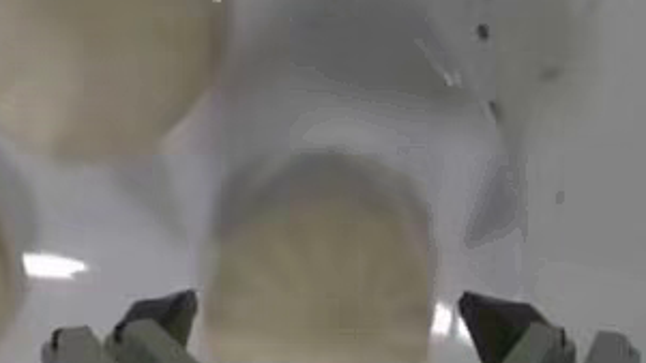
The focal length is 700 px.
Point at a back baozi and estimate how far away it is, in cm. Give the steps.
Location: (318, 269)
Endpoints: (209, 283), (432, 283)
Size in pixels = 432 − 209 = 223 px
Physical size ≈ 8.3 cm
Distance = focal length × physical size ÷ size in pixels = 700 × 8.3 ÷ 223 = 26.1 cm
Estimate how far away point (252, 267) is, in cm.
25.0
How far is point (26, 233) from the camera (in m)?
0.240
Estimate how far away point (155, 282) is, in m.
0.247
